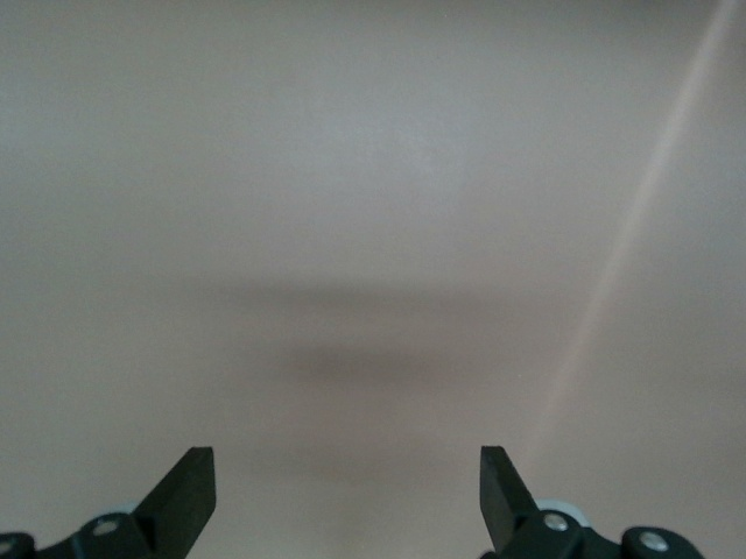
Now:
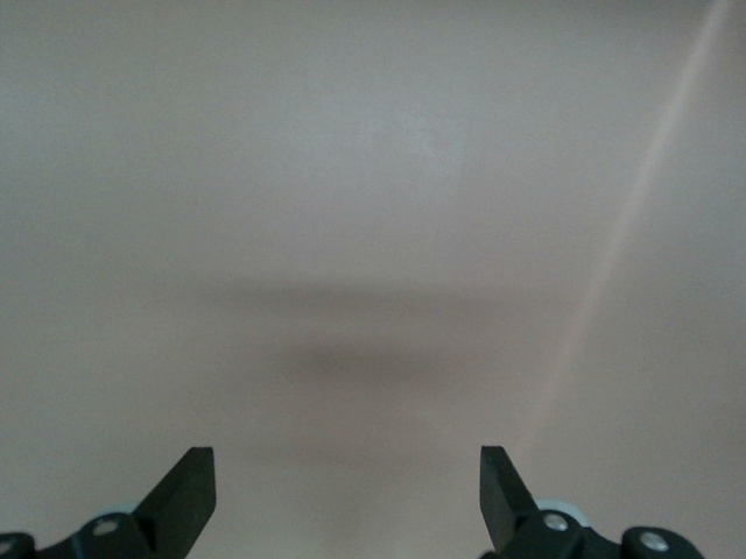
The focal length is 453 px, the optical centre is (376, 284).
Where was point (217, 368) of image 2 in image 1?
[220, 385]
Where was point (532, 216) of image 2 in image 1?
[532, 233]
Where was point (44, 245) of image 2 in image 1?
[50, 264]
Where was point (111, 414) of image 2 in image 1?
[116, 430]
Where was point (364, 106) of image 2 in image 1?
[365, 126]
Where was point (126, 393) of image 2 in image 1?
[131, 409]
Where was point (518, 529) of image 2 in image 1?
on the gripper
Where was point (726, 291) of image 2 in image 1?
[728, 307]
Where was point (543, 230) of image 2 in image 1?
[544, 246]
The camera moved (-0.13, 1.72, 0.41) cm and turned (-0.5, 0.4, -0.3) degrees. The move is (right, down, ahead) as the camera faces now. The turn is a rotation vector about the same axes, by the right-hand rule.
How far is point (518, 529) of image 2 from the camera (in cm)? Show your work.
Same point in image 1: it moves with the camera, so can't triangulate
Estimated depth: about 11.1 cm
